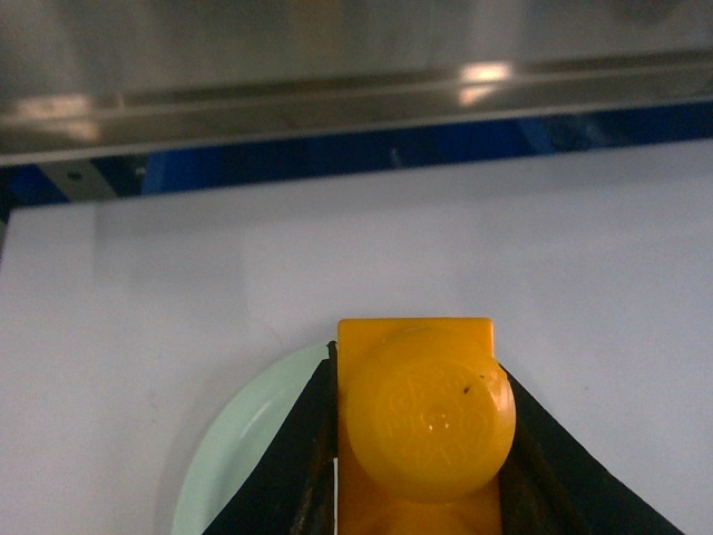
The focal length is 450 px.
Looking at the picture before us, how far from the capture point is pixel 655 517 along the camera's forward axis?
6.1cm

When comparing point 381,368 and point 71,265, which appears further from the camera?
point 71,265

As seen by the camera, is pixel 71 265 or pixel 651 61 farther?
pixel 71 265

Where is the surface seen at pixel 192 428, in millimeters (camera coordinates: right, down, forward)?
(-88, 76, 227)

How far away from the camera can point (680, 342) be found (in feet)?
0.858

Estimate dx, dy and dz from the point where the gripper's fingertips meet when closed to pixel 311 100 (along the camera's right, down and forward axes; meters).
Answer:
(-0.034, -0.106, 0.111)

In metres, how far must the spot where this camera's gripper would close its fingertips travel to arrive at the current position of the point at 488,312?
0.173

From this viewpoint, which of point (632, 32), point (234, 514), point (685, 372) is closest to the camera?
point (234, 514)

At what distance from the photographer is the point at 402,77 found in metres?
0.208

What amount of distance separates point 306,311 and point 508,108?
5.94 inches

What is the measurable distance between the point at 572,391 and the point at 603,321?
5.0 centimetres

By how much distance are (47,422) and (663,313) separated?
34.4 centimetres

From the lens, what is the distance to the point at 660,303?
0.891 ft

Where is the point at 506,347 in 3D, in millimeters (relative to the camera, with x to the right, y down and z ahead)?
(78, 39, 253)

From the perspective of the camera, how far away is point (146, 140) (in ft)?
0.678

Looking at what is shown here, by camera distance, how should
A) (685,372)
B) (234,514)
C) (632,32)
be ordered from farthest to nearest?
(685,372) > (632,32) > (234,514)

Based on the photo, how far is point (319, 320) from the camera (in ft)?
0.833

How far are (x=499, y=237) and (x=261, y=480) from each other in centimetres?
24.6

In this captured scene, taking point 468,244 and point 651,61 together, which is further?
point 468,244

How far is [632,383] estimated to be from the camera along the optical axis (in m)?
0.249

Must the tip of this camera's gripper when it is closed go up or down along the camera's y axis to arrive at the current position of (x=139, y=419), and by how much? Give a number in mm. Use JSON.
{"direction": "down", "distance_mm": 49}

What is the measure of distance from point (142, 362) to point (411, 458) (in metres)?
0.217

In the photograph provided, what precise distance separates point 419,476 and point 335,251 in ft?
0.705

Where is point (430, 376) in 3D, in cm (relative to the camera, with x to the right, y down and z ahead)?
(1.0, 1.5, 6.8)

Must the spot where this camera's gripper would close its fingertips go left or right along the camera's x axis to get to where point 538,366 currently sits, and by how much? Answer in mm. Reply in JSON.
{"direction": "right", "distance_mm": 86}

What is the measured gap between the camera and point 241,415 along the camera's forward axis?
0.717 feet

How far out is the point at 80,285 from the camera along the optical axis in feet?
0.842
